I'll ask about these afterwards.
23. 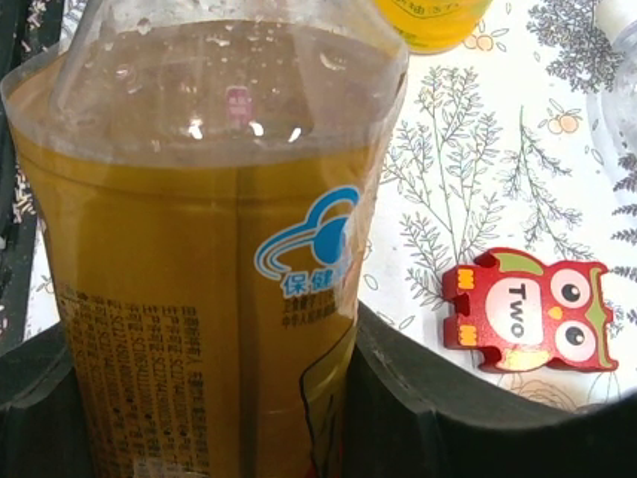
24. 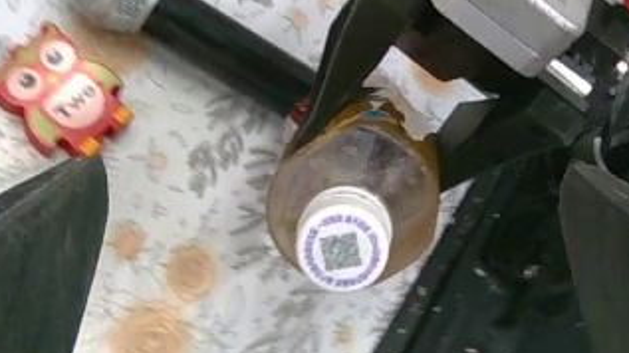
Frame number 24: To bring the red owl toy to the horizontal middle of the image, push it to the right.
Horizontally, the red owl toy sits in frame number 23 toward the right.
